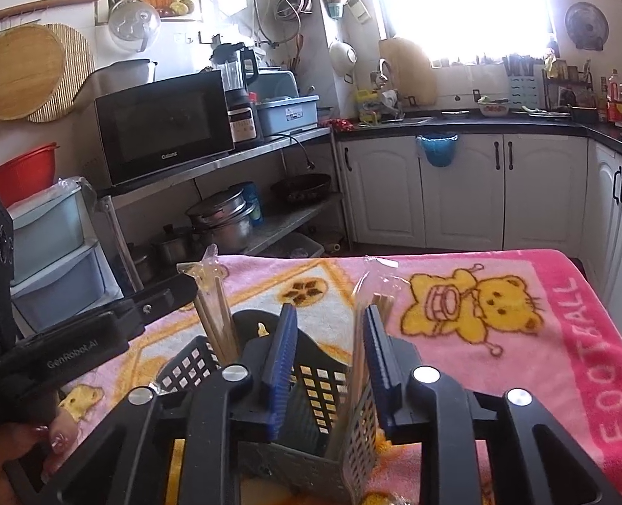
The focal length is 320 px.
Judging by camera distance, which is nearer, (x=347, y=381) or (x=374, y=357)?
(x=374, y=357)

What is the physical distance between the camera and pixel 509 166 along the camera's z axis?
113.7cm

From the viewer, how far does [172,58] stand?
1.111 metres

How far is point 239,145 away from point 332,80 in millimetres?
933

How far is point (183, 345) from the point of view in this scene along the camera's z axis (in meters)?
0.468

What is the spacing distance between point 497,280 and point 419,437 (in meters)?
0.473

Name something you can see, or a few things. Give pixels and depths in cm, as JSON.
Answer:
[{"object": "microwave", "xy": [164, 126], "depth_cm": 76.6}]

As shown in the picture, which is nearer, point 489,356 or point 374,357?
point 374,357

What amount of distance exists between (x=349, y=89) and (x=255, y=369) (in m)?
2.055

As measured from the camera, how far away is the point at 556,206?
42.41 inches

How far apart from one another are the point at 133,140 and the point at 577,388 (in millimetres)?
1031

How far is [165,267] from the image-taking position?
1.106m

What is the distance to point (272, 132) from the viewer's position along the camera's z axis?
1.277 metres

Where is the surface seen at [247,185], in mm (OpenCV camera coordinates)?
(-272, -281, 1291)

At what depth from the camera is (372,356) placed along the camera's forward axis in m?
0.092

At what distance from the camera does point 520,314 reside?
0.362 meters

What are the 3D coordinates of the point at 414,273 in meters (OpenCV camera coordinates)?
(0.179, 0.038, 0.524)

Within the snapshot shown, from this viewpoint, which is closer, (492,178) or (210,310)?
(210,310)
